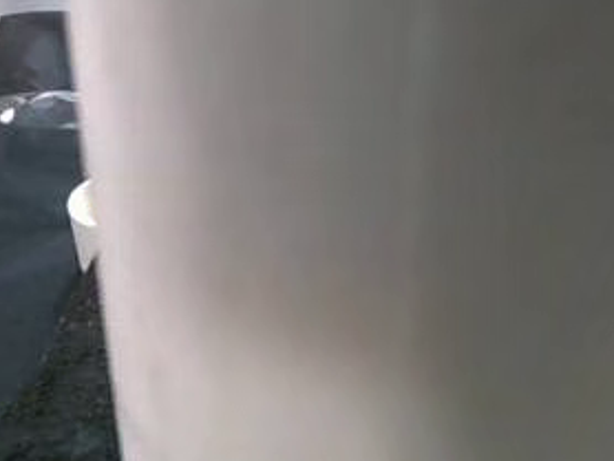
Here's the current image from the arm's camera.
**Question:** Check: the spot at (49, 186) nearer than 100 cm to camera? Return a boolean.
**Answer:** true

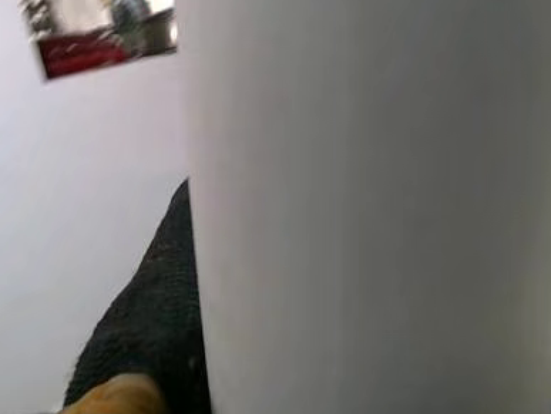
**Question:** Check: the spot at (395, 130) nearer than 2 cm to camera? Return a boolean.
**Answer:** false

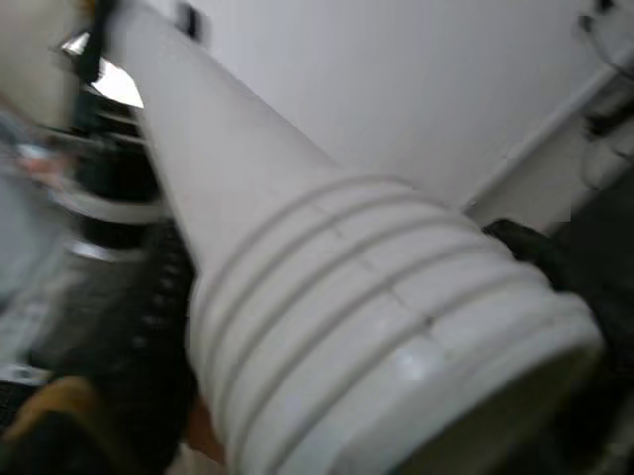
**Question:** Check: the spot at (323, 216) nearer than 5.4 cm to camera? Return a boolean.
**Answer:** false

